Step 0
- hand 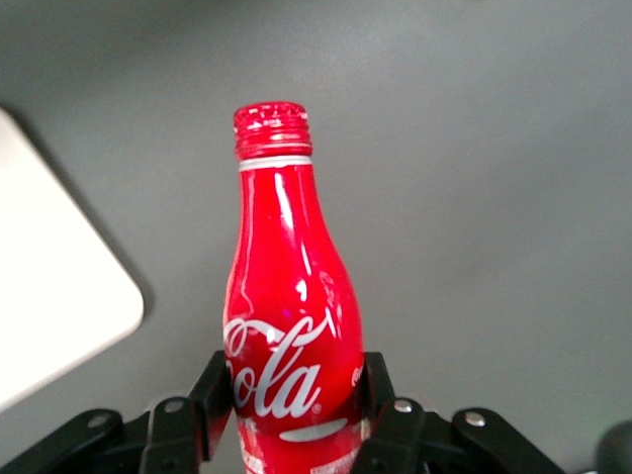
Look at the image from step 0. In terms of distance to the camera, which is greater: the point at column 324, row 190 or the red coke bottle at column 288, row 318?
I'd go with the point at column 324, row 190.
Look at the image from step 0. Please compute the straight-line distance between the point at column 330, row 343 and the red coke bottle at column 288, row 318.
Somewhere around 0.6 in.
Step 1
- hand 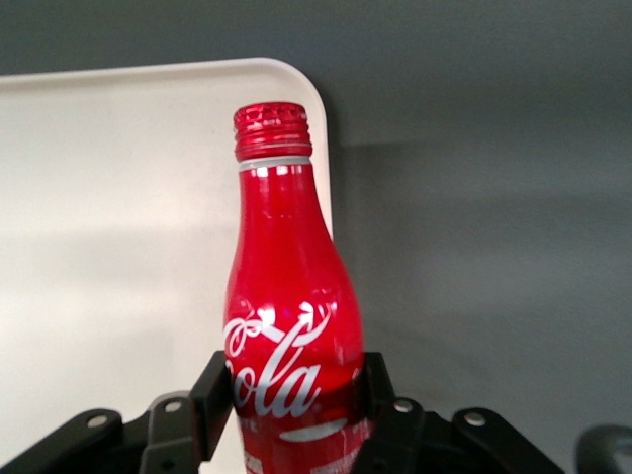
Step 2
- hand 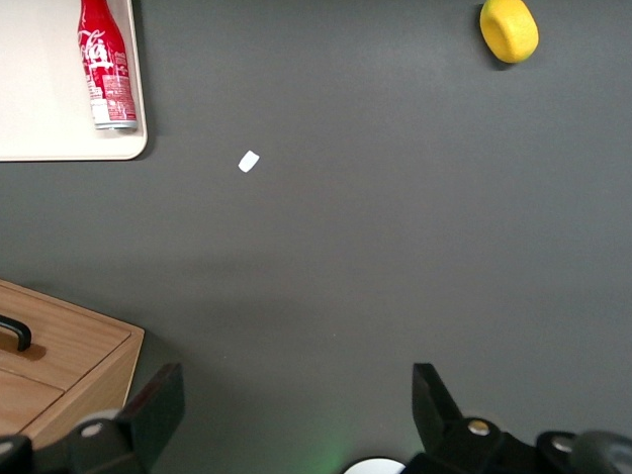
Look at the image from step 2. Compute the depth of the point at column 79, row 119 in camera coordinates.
21.1 in.
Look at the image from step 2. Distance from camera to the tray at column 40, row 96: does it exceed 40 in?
no
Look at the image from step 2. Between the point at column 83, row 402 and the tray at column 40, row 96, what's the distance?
~16.3 in
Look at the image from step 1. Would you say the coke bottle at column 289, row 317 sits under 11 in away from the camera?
yes
